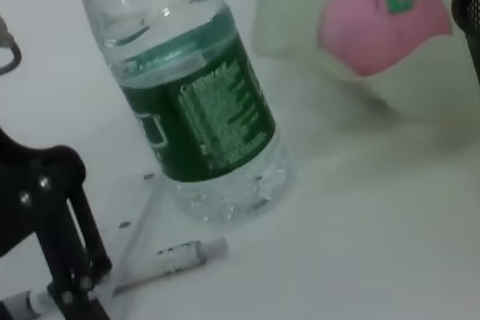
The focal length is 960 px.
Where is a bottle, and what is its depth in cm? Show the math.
Pixel: (179, 67)
Edges: (104, 56), (227, 2)
Size in pixels = sqrt((227 - 104)**2 + (56 - 2)**2) = 134 px
True size ~ 5.8 cm
Distance from the camera = focal length * true size / size in pixels = 960 * 5.8 / 134 = 41.6 cm
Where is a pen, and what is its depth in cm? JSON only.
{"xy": [167, 259], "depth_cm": 43.6}
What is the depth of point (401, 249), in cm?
40.1
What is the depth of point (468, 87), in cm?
43.6
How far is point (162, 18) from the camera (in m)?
0.40
